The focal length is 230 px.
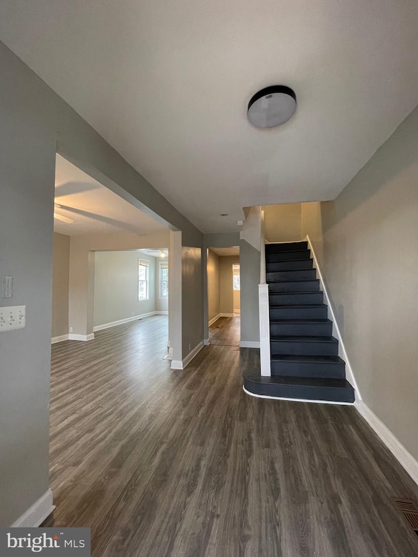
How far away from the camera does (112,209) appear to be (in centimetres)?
360

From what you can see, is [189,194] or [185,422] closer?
[185,422]

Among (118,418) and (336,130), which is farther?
(118,418)

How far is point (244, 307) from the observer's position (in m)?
4.89

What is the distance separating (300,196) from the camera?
2.87 m

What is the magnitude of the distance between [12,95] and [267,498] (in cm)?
252

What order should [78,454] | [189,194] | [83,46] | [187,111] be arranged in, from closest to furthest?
[83,46], [187,111], [78,454], [189,194]

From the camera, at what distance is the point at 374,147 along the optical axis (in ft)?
6.11

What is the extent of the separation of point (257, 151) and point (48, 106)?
1.43 meters

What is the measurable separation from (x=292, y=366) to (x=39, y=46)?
3323 millimetres

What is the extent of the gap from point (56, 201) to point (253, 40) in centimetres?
329

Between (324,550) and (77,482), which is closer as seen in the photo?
(324,550)

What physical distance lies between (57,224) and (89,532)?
489cm

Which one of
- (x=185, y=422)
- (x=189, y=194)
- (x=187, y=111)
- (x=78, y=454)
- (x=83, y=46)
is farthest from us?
(x=189, y=194)

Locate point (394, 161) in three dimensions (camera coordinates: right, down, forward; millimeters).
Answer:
(1396, -878, 1710)

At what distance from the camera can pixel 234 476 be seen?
1532 millimetres

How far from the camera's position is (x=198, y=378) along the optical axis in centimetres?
322

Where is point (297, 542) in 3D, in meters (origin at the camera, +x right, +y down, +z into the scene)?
(0.44, 1.31, 1.13)

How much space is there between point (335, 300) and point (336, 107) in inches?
94.0

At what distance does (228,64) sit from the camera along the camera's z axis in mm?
1142

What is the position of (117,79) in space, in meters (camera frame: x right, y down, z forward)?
(-0.49, -1.06, 1.21)

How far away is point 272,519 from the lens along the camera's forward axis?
1241 mm

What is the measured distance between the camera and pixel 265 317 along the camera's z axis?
115 inches
